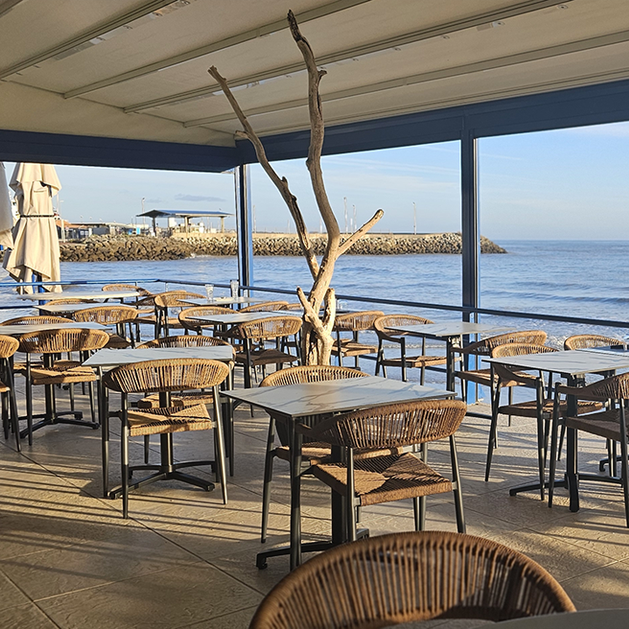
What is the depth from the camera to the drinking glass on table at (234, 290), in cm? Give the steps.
Edge pixels: (234, 279), (234, 297)
Actual span across the view: about 18.6 cm
Span in pixels = 297 - 279 = 18 px
Focal length: about 810 px
Distance = focal length * actual span / span in pixels = 810 * 18.6 / 18 = 837.0 cm
